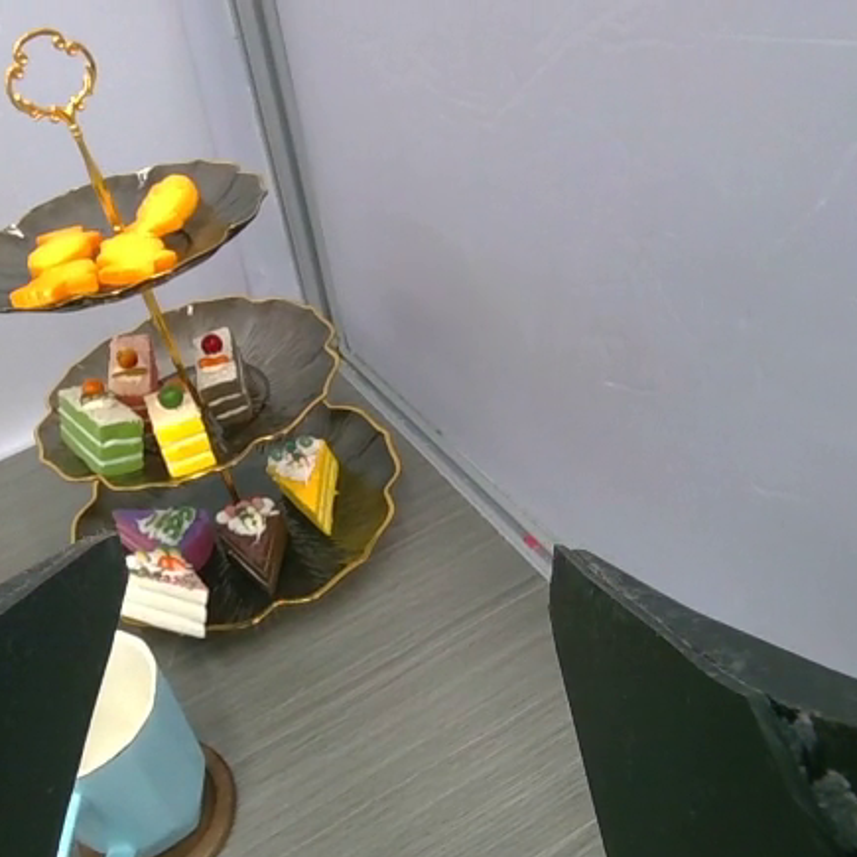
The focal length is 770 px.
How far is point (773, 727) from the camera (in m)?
0.073
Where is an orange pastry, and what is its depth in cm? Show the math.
Location: (77, 245)
Edge pixels: (28, 260), (99, 236)
Span in pixels = √((99 - 28)² + (260 - 236)²) = 75 px
Real span ≈ 4.1 cm
Depth = focal length · real span / span in pixels = 770 · 4.1 / 75 = 42.1 cm
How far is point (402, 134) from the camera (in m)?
0.529
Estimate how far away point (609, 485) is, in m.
0.485
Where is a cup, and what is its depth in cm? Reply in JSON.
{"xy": [134, 806], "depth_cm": 35.9}
